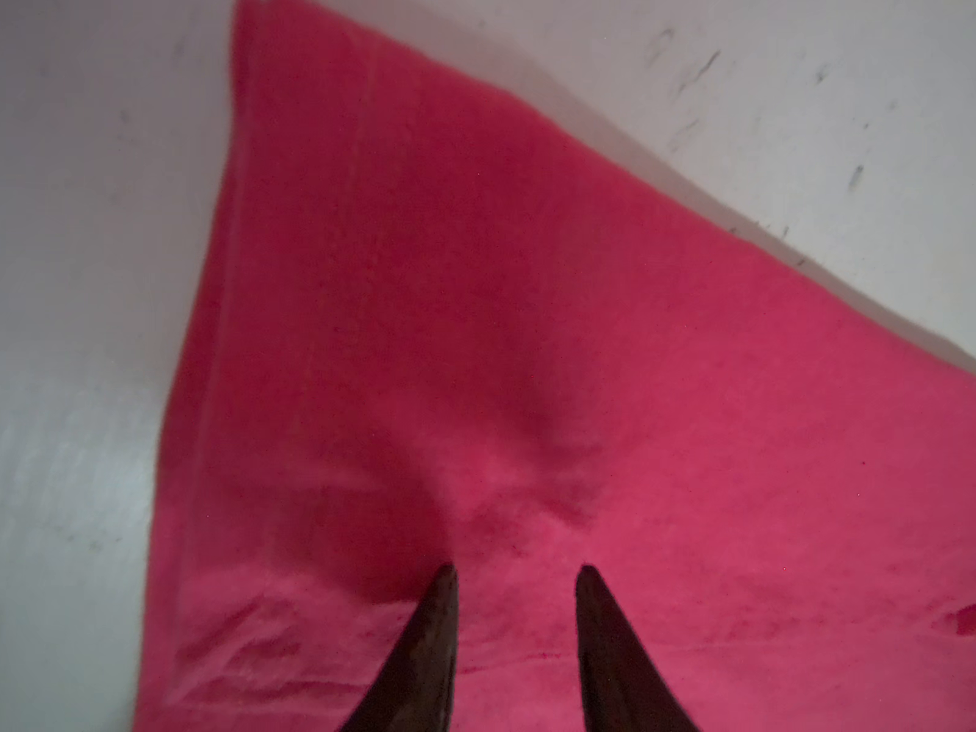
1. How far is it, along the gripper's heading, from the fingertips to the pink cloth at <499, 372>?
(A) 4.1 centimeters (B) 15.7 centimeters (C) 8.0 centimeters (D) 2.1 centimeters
(D)
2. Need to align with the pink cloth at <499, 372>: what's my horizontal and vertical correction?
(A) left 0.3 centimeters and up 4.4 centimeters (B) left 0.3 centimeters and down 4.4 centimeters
(A)
